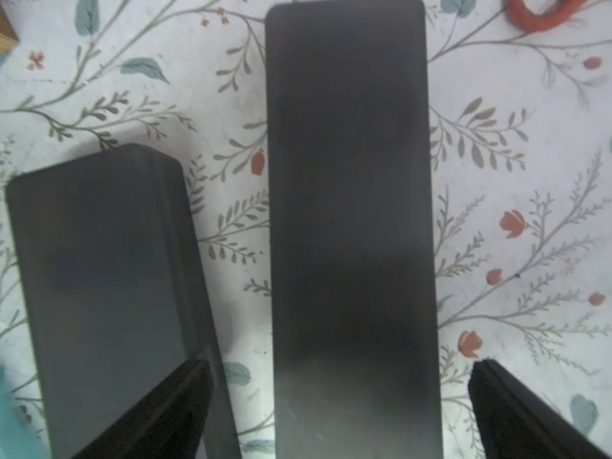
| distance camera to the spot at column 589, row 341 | 0.122 meters |
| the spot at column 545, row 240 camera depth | 0.124 meters |
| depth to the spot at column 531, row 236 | 0.126 meters |
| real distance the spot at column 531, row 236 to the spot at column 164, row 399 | 0.156 meters |
